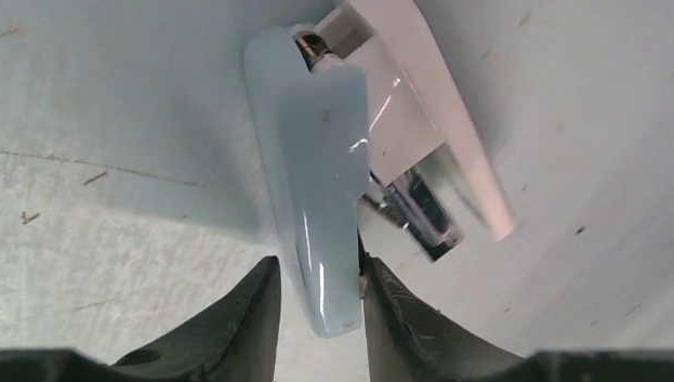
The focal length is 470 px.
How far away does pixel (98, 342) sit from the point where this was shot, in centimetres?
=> 14.9 centimetres
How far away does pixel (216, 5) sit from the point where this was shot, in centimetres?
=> 10.2 centimetres
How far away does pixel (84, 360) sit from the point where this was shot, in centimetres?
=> 3.5 centimetres
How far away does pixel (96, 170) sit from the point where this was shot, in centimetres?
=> 11.3 centimetres
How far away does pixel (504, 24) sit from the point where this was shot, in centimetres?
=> 13.9 centimetres
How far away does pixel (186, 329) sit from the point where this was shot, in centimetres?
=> 8.6 centimetres
